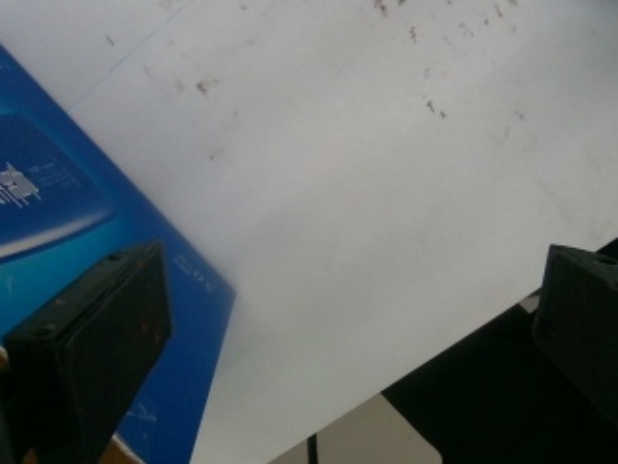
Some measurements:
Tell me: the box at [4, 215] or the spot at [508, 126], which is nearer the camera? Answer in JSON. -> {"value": "box at [4, 215]"}
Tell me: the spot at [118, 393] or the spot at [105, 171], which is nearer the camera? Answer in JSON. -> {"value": "spot at [118, 393]"}
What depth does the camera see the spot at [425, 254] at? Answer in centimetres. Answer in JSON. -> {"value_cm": 33.1}
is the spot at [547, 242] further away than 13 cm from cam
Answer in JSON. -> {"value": true}
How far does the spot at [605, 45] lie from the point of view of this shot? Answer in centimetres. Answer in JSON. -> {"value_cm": 29.1}
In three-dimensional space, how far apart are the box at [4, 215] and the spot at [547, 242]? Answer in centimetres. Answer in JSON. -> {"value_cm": 35.4}
